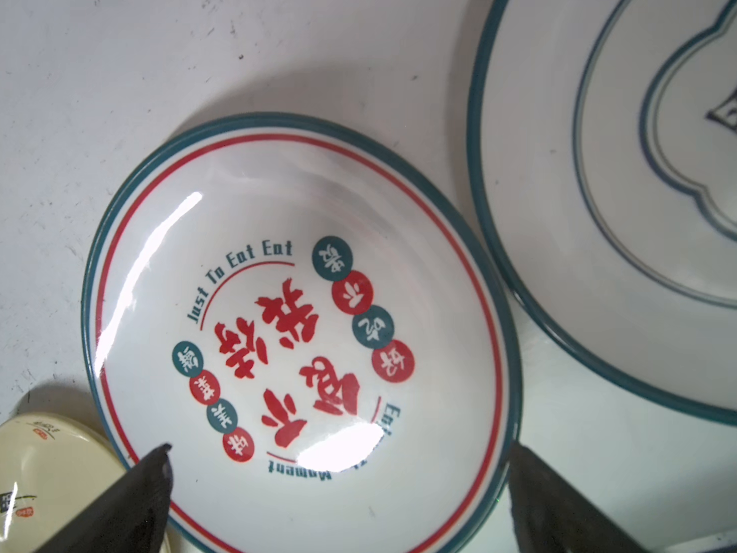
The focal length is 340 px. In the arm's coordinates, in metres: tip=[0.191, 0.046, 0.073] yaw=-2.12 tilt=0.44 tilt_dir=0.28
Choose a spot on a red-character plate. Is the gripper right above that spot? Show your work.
Red-character plate: pixel (300, 339)
Spot straight below the gripper: (379, 371)
Gap right in the image ≈ -0.037 m
Gap up in the image ≈ 0.009 m
Image right, in the arm's axes = (cos(yaw), sin(yaw)) = (cos(-2.12), sin(-2.12)) = (-0.522, -0.853)
Image up, in the arm's axes = (-sin(yaw), cos(yaw)) = (0.853, -0.522)
Move = gap right × image right + gap up × image up = -0.037 × (-0.522, -0.853) + 0.009 × (0.853, -0.522) = (0.027, 0.027) m
New position = tip + move = (0.191, 0.046) + (0.027, 0.027) = (0.218, 0.073) m
Length of the move = √(0.027² + 0.027²) = 0.038 m
Lined up (within 0.02 m)? 0.038 ≥ 0.02, so no
